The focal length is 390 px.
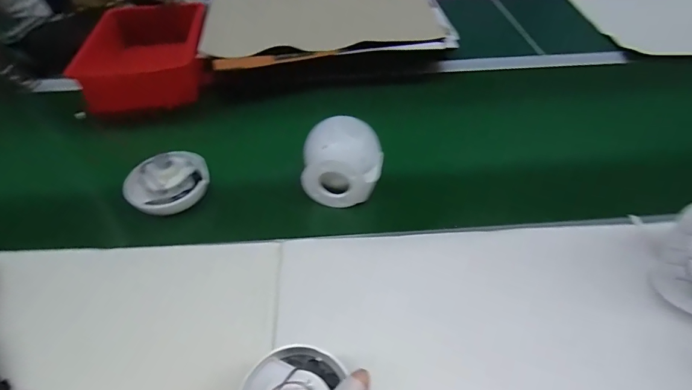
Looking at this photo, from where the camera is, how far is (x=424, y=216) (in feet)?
2.910

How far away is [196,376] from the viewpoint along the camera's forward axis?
463 mm

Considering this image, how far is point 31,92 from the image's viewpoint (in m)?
0.773

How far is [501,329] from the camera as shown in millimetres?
451

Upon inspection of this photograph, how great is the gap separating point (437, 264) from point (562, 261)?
16.2cm

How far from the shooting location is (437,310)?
47.0 cm

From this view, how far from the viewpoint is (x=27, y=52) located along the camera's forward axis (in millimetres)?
826

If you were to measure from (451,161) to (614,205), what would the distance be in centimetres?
31.3

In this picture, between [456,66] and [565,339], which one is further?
[456,66]

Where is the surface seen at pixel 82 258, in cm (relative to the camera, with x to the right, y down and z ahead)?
(-33.4, 8.0, 49.9)

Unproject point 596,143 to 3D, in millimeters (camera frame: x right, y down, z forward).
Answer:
(475, -97, 744)

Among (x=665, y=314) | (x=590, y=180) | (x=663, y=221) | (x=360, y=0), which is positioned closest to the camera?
(x=665, y=314)

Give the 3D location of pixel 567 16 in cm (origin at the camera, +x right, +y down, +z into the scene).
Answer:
(53.0, -42.6, 94.0)

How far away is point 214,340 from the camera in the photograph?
0.482 meters

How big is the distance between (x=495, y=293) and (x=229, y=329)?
32.9cm

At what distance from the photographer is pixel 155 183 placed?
52.0cm

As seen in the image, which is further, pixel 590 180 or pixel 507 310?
pixel 590 180

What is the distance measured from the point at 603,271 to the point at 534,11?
737mm

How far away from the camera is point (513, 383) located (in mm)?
422

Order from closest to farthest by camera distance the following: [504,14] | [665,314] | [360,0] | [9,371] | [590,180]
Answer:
[9,371] < [665,314] < [590,180] < [504,14] < [360,0]

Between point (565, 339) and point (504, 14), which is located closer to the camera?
point (565, 339)

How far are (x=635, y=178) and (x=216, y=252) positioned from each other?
0.731 metres

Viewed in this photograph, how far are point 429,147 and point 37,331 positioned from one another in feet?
2.388
